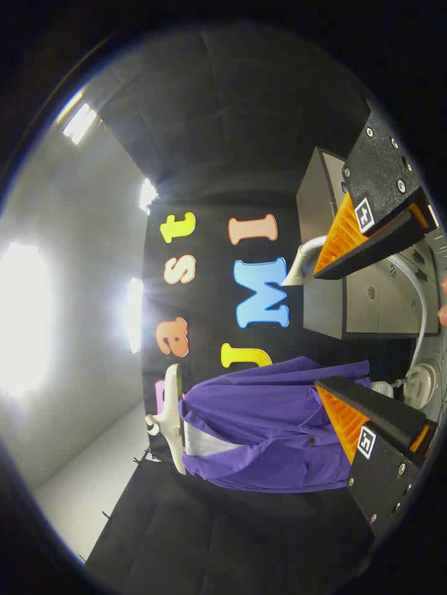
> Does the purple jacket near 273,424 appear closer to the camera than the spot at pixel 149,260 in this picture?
Yep
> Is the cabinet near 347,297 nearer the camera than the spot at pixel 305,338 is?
Yep
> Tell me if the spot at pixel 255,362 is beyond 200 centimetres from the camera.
Nope
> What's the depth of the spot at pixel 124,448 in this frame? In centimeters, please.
162.6
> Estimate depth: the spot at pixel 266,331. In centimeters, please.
96.7
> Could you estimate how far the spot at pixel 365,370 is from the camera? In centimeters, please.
37.3
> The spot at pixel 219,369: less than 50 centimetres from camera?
Nope
